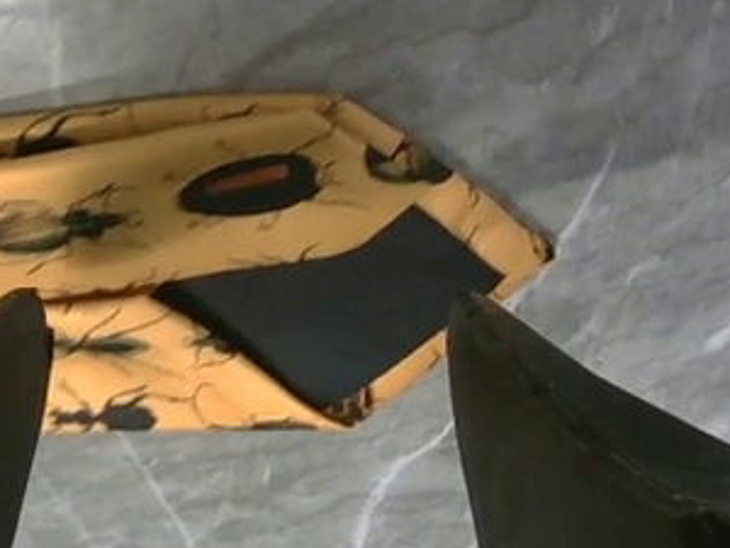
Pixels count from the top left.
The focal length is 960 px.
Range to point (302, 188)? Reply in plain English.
Seen from the camera, point (302, 188) lies at a depth of 6.1 inches.
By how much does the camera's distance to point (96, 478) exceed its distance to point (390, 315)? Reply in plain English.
The depth gap between point (390, 315) and the farther point (96, 478) is 1.4 inches.
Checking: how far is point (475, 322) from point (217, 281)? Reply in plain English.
The Euclidean distance from point (475, 322) to point (217, 281) measures 2.1 inches.
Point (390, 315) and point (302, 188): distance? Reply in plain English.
The real-world distance between point (390, 315) and point (302, 188) is approximately 1.4 inches.
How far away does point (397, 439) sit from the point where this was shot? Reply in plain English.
In this image, the depth of point (397, 439) is roughly 8.4 inches.
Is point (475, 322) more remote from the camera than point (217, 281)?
nope
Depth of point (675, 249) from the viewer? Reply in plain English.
The distance between the camera and point (675, 249) comes out to 7.1 inches.
